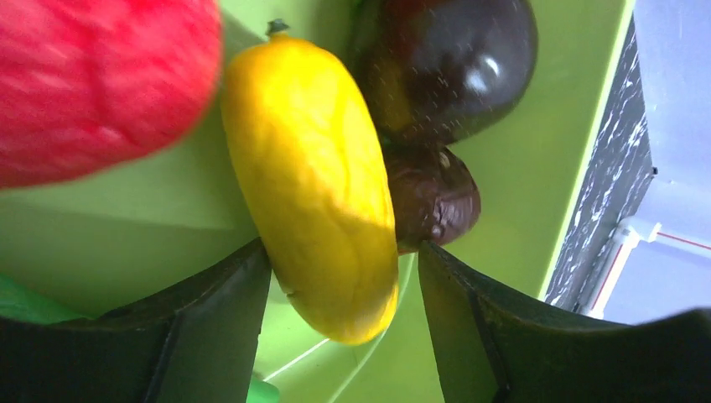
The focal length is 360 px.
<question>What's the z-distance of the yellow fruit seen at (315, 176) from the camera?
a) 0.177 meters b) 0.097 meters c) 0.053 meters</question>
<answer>b) 0.097 meters</answer>
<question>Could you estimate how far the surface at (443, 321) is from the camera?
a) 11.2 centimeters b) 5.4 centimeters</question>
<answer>a) 11.2 centimeters</answer>
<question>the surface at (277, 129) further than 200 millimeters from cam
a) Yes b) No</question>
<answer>b) No</answer>
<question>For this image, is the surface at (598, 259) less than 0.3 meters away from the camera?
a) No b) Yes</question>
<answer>a) No</answer>
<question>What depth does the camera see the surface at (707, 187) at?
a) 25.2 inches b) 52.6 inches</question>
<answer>a) 25.2 inches</answer>
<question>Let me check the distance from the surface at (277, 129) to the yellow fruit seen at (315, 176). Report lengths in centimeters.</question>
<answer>1.6 centimeters</answer>
